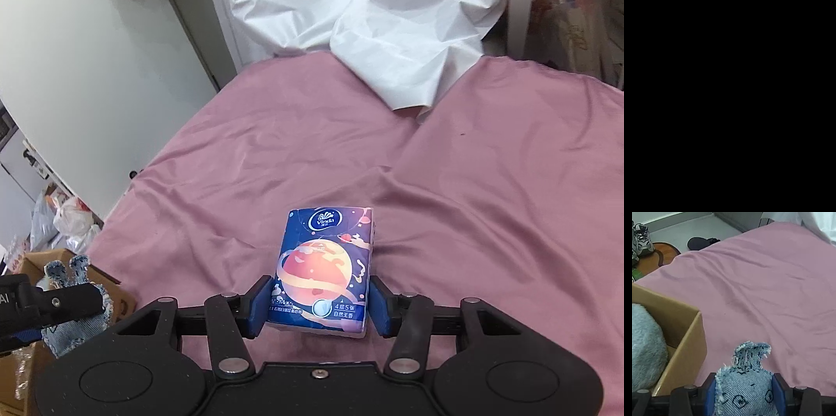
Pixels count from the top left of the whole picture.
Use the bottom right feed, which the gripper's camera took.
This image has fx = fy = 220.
The denim toy near (745,393) — depth?
12.8 centimetres.
Determine whether the point at (829,300) is located at a distance greater than 22 centimetres from the camera.
Yes.
which one is more distant the point at (802,292) or the point at (649,305)
The point at (802,292).
What's the distance to the point at (715,233) from the camera position?
129.5 centimetres.
Need the camera-distance difference: the point at (807,299) minus the point at (662,412).
26.0 centimetres.
What distance separates the point at (727,353) from the camera?
26.4 centimetres.
